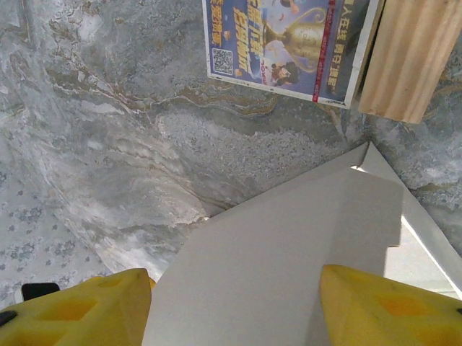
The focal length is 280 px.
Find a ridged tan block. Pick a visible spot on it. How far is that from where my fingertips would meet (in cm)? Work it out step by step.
Where the fingertips would meet: pixel (235, 279), depth ≈ 9.3 cm
Ridged tan block: pixel (419, 30), depth ≈ 11.3 cm
Ahead = object depth - fingertip depth = 11.3 - 9.3 = 2.0 cm
Right of the fingertips ≈ 7.5 cm
Down from the fingertips ≈ -9.3 cm
Distance = sqrt(ahead^2 + right^2 + down^2) = sqrt(2.0^2 + 7.5^2 + (-9.3)^2) = 12.1 cm
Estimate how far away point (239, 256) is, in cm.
16.9
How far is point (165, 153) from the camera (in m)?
0.28
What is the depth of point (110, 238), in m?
0.56
